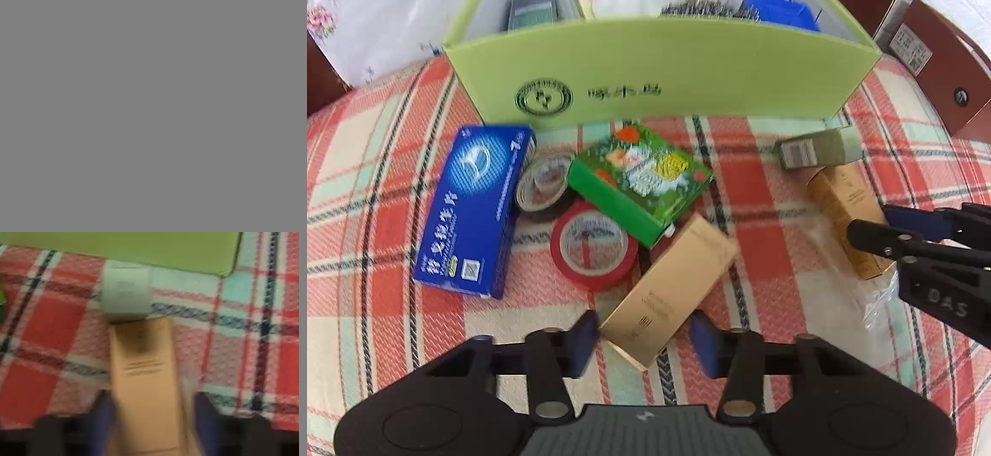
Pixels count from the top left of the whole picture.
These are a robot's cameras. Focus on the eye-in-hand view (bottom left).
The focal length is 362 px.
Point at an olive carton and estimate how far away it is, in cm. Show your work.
Pixel: (126, 288)
Opposite edges: (100, 290), (150, 290)
Span in pixels = 150 - 100 = 50 px
Physical span ≈ 2.3 cm
Distance = focal length · physical span / span in pixels = 362 · 2.3 / 50 = 16.7 cm
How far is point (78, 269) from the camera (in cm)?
24.3
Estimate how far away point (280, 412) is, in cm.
18.6
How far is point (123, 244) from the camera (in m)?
0.229
